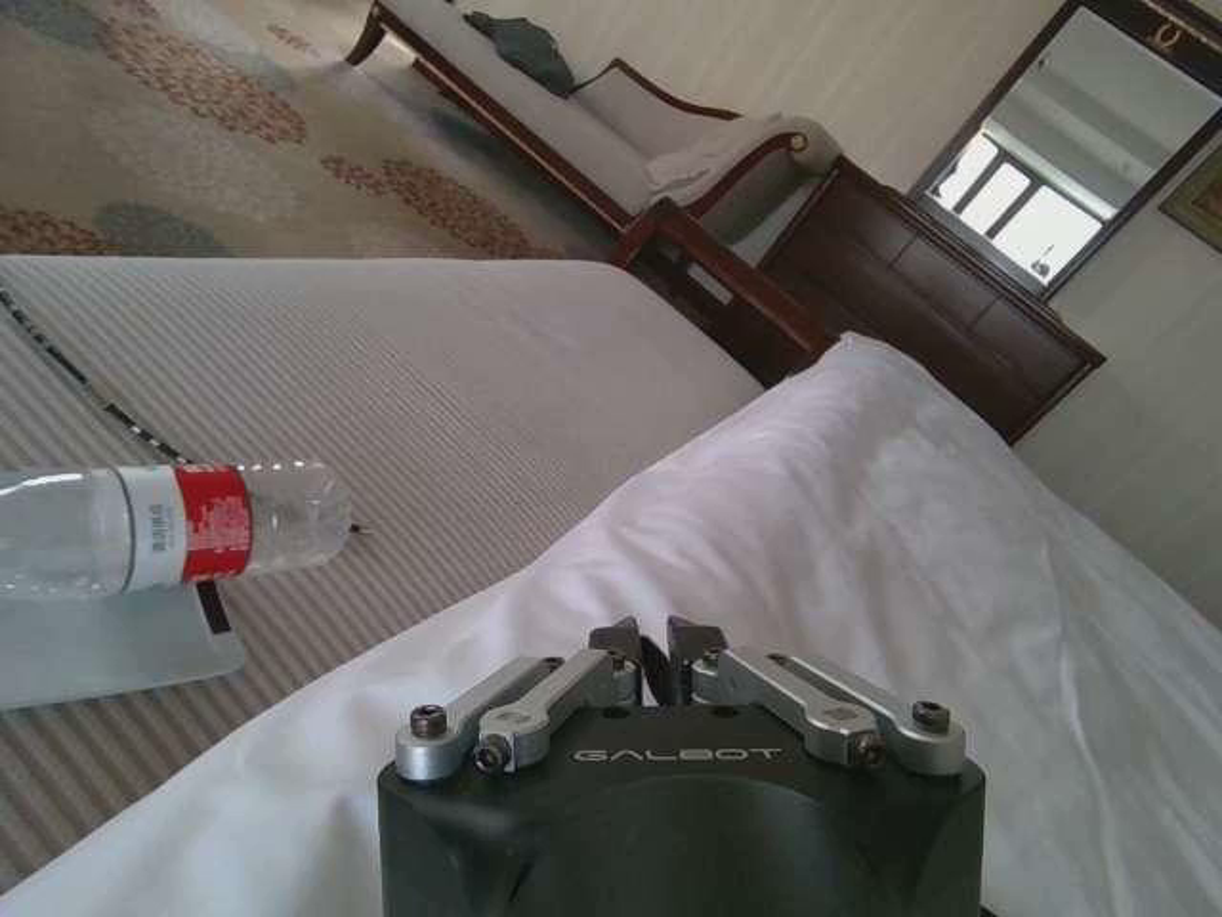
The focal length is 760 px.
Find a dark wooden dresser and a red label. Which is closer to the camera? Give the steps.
Dark wooden dresser: pixel (863, 258), depth ≈ 278.0 cm
Red label: pixel (214, 491), depth ≈ 38.7 cm
Compare the depths: 38.7 < 278.0
Closer: red label
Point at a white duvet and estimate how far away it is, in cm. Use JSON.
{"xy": [854, 524], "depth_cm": 60.0}
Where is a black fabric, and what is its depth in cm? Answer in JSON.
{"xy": [527, 46], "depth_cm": 308.6}
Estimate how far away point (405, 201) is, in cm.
232.5
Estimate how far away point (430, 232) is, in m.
2.254
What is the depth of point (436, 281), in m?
0.918
